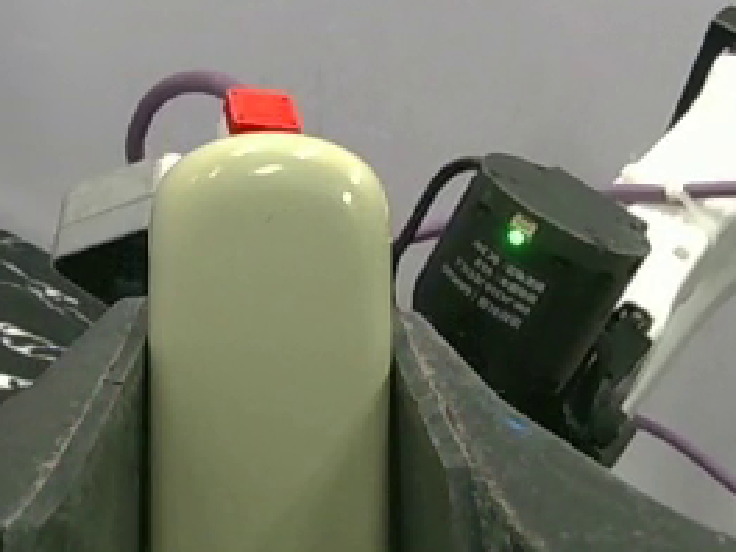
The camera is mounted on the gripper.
- Estimate depth: the surface at (611, 227). (in inches) Number only.
= 13.0
- Work out how far the surface at (238, 550) is from the camera's viewpoint. (in inches) Number only.
= 4.8
- What is the depth value of the surface at (729, 374) in inches? Number only.
= 33.0
- Guess how far the surface at (174, 282) is from the lens. (in inches) Number only.
= 4.8
- Which of these two is further from the camera: the surface at (207, 135), the surface at (486, 400)?
= surface at (207, 135)
